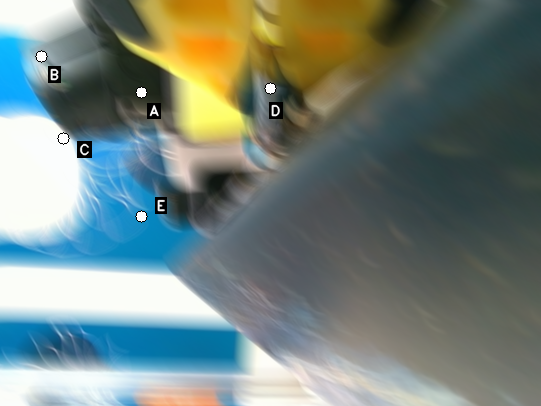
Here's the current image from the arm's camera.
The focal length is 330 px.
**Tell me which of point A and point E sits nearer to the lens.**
point A

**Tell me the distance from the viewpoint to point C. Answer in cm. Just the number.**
61.3

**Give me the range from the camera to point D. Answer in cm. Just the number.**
8.1

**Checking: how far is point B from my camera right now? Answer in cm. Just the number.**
21.5

